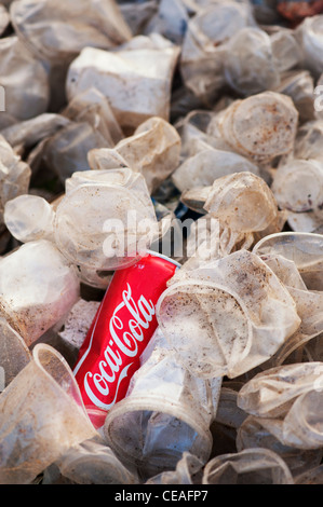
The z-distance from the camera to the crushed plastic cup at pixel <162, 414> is 21.1in.
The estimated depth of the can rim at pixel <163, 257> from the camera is 22.9in.
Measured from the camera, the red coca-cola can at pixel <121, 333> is 22.4in away.
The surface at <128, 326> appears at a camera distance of 22.4in.
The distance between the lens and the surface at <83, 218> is 22.7in.
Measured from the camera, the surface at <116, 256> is 22.7in away.
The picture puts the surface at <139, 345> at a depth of 22.4in.
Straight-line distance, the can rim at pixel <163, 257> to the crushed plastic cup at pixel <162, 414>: 4.4in.
